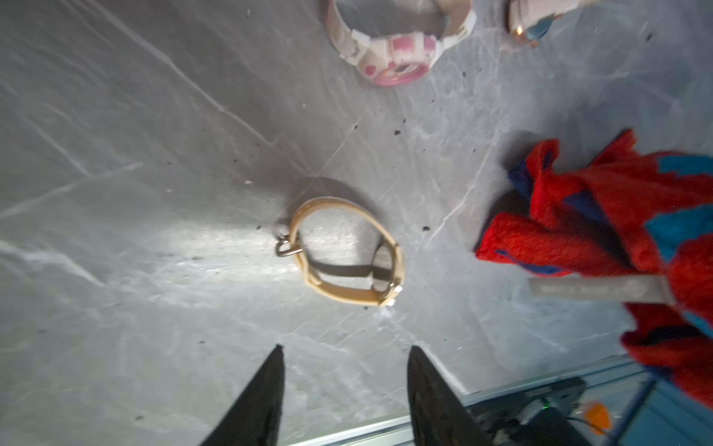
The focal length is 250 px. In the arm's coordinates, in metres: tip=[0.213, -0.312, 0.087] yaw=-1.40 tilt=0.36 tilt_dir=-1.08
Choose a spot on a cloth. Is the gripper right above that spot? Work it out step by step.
Cloth: pixel (622, 216)
Where the gripper would land: (311, 268)
Offset right in the image ≈ 0.144 m
Offset up in the image ≈ 0.038 m
Image right, in the arm's axes = (cos(yaw), sin(yaw)) = (cos(-1.40), sin(-1.40)) = (0.170, -0.985)
Image up, in the arm's axes = (-sin(yaw), cos(yaw)) = (0.985, 0.170)
Move = offset right × image right + offset up × image up = 0.144 × (0.170, -0.985) + 0.038 × (0.985, 0.170) = (0.062, -0.135) m
Target = tip + move = (0.213, -0.312) + (0.062, -0.135) = (0.275, -0.447) m
Length of the move = √(0.062² + (-0.135)²) = 0.149 m
Lined up (within 0.02 m)? 0.149 ≥ 0.02, so no
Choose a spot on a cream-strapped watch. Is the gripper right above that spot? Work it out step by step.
Cream-strapped watch: pixel (377, 296)
Where the gripper would land: (311, 268)
Offset right in the image ≈ 0.042 m
Offset up in the image ≈ -0.023 m
Image right, in the arm's axes = (cos(yaw), sin(yaw)) = (cos(-1.40), sin(-1.40)) = (0.170, -0.985)
Image up, in the arm's axes = (-sin(yaw), cos(yaw)) = (0.985, 0.170)
Move = offset right × image right + offset up × image up = 0.042 × (0.170, -0.985) + (-0.023) × (0.985, 0.170) = (-0.016, -0.045) m
Target = tip + move = (0.213, -0.312) + (-0.016, -0.045) = (0.197, -0.357) m
Length of the move = √((-0.016)² + (-0.045)²) = 0.048 m
Lined up (within 0.02 m)? 0.048 ≥ 0.02, so no
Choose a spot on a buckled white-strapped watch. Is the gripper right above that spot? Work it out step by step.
Buckled white-strapped watch: pixel (394, 59)
Where the gripper would land: (311, 268)
Offset right in the image ≈ 0.035 m
Offset up in the image ≈ 0.103 m
Image right, in the arm's axes = (cos(yaw), sin(yaw)) = (cos(-1.40), sin(-1.40)) = (0.170, -0.985)
Image up, in the arm's axes = (-sin(yaw), cos(yaw)) = (0.985, 0.170)
Move = offset right × image right + offset up × image up = 0.035 × (0.170, -0.985) + 0.103 × (0.985, 0.170) = (0.107, -0.017) m
Target = tip + move = (0.213, -0.312) + (0.107, -0.017) = (0.320, -0.329) m
Length of the move = √(0.107² + (-0.017)²) = 0.108 m
Lined up (within 0.02 m)? 0.108 ≥ 0.02, so no
